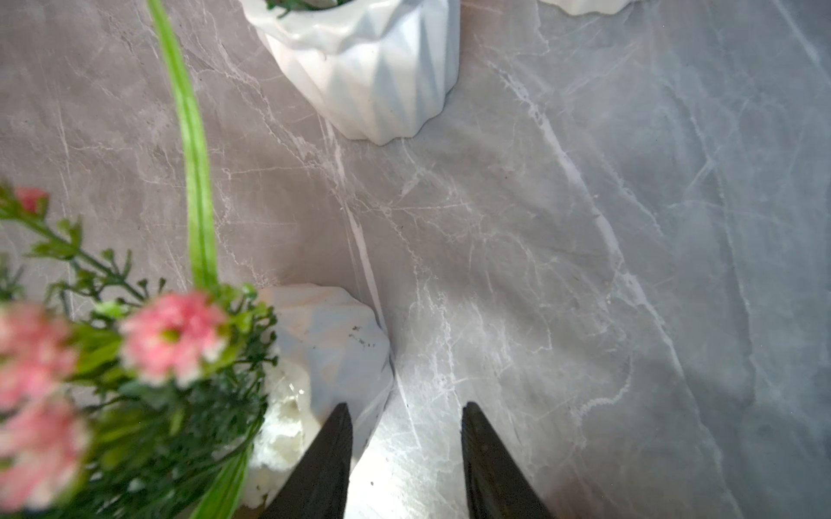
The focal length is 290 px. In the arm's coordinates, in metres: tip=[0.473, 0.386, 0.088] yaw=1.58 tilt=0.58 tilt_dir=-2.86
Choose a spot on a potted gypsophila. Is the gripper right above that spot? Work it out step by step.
Potted gypsophila: pixel (368, 56)
Going straight down, the gripper lands at: (429, 363)
Error right in the image ~ -0.017 m
Error up in the image ~ 0.123 m
Image right, in the arm's axes = (cos(yaw), sin(yaw)) = (cos(1.58), sin(1.58)) = (-0.009, 1.000)
Image up, in the arm's axes = (-sin(yaw), cos(yaw)) = (-1.000, -0.009)
Move = error right * image right + error up * image up = -0.017 * (-0.009, 1.000) + 0.123 * (-1.000, -0.009) = (-0.123, -0.018) m
Goal = tip + move = (0.473, 0.386) + (-0.123, -0.018) = (0.350, 0.368) m
Length of the move = sqrt((-0.123)**2 + (-0.018)**2) = 0.124 m
Lined up (within 0.02 m)? 0.124 >= 0.02, so no
